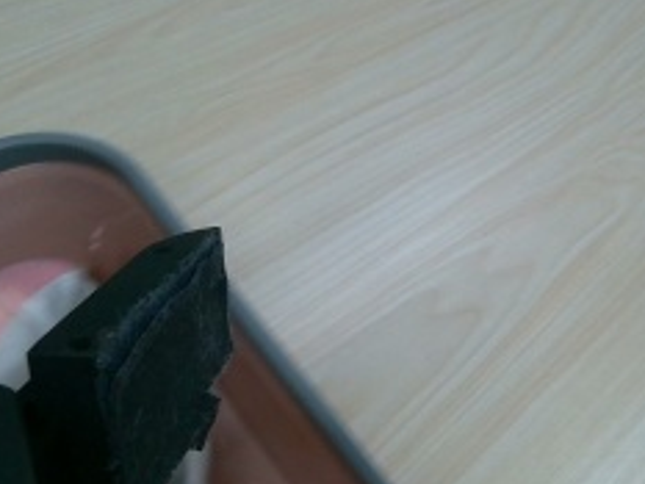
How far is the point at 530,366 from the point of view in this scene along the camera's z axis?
0.28m

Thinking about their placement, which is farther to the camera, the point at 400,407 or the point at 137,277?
the point at 400,407

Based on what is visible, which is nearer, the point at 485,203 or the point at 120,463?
the point at 120,463

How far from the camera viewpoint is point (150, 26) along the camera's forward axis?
0.38m

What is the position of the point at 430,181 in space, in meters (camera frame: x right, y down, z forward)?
(0.060, -0.034, 0.329)

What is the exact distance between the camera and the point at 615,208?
1.078ft

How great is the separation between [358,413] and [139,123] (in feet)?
0.63

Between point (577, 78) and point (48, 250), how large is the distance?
328mm

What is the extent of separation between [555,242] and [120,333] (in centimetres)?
28.6

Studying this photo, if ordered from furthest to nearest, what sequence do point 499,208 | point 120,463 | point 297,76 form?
point 297,76 > point 499,208 > point 120,463

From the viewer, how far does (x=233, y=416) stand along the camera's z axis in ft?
0.83

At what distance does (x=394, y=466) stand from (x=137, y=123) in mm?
220

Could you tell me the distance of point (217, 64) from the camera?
14.32 inches

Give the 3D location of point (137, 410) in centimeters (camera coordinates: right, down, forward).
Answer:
(-2.1, 1.9, 7.2)

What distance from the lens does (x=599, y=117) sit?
366 millimetres

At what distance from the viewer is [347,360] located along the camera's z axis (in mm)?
274

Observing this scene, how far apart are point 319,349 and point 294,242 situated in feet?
0.19

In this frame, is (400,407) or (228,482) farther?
(400,407)

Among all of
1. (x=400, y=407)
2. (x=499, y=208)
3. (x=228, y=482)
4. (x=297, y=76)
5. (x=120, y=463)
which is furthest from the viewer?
(x=297, y=76)

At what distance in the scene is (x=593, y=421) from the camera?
264 mm

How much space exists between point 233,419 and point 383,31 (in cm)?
26.4

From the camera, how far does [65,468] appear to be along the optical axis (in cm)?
6.9

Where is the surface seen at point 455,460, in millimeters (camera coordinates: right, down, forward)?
(57, 93, 253)
